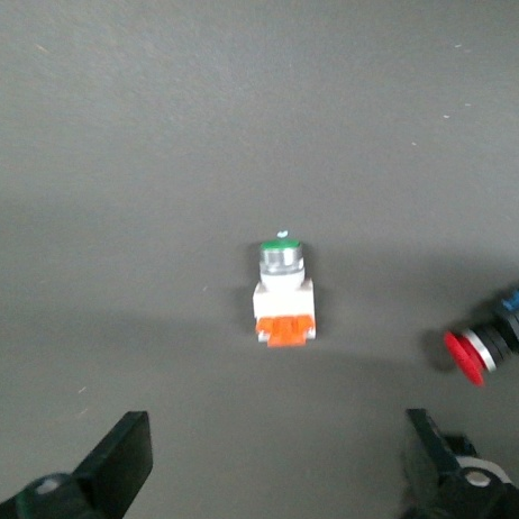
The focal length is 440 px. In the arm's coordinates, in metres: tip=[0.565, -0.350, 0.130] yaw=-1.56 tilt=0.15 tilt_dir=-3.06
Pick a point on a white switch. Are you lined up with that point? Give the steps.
White switch: pixel (284, 302)
Where the gripper would land: (288, 334)
Gap right in the picture ≈ -0.001 m
Gap up in the picture ≈ 0.020 m
Picture right, in the arm's axes = (cos(yaw), sin(yaw)) = (cos(-1.56), sin(-1.56)) = (0.011, -1.000)
Picture up, in the arm's axes = (-sin(yaw), cos(yaw)) = (1.000, 0.011)
Move = gap right · picture right + gap up · picture up = -0.001 · (0.011, -1.000) + 0.020 · (1.000, 0.011) = (0.020, 0.001) m
New position = tip + move = (0.565, -0.350) + (0.020, 0.001) = (0.585, -0.349) m
Distance to move = √(0.020² + 0.001²) = 0.02002 m
Lined up (within 0.02 m)? 0.02002 ≥ 0.02, so no
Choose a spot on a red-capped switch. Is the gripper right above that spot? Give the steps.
Red-capped switch: pixel (515, 330)
Where the gripper would land: (288, 334)
Gap right in the picture ≈ 0.141 m
Gap up in the picture ≈ -0.001 m
Picture right, in the arm's axes = (cos(yaw), sin(yaw)) = (cos(-1.56), sin(-1.56)) = (0.011, -1.000)
Picture up, in the arm's axes = (-sin(yaw), cos(yaw)) = (1.000, 0.011)
Move = gap right · picture right + gap up · picture up = 0.141 · (0.011, -1.000) + (-0.001) · (1.000, 0.011) = (0.001, -0.141) m
New position = tip + move = (0.565, -0.350) + (0.001, -0.141) = (0.566, -0.491) m
Distance to move = √(0.001² + (-0.141)²) = 0.141 m
Lined up (within 0.02 m)? 0.141 ≥ 0.02, so no
